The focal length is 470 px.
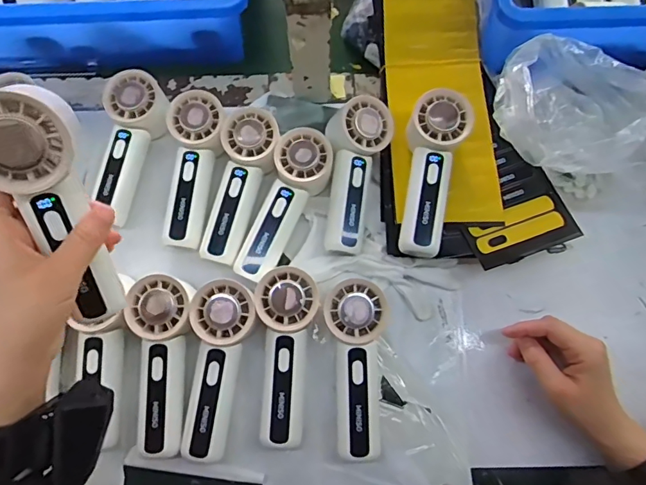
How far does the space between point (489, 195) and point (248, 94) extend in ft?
0.962

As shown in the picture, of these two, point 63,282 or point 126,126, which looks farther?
point 126,126

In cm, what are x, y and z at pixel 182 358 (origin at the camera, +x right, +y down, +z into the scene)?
(-13.1, 10.8, 44.3)

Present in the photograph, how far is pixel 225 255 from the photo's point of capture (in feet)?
1.509

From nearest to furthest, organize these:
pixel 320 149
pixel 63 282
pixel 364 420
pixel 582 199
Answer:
pixel 63 282, pixel 364 420, pixel 320 149, pixel 582 199

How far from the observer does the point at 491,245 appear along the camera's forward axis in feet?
1.576

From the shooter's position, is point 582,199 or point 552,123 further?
point 582,199

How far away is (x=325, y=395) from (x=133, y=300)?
0.197 meters

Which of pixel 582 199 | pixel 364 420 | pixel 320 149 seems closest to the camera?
pixel 364 420

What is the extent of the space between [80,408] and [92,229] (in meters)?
0.111

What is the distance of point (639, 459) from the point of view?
418 millimetres

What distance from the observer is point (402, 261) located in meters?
0.474

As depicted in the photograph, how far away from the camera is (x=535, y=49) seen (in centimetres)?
45.5

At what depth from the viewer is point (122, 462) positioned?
1.434 ft

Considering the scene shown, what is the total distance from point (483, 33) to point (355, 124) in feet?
0.672

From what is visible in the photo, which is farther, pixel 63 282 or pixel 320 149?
pixel 320 149

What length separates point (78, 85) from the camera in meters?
0.551

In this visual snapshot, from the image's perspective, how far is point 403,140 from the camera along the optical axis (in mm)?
493

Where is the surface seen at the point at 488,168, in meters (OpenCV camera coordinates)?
(0.174, -0.078, 0.497)

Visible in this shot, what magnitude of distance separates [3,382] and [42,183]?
0.380 feet

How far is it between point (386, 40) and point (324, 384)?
1.227 ft

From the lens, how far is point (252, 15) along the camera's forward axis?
578mm

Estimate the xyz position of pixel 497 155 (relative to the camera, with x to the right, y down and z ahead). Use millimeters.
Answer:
(190, -94, 514)
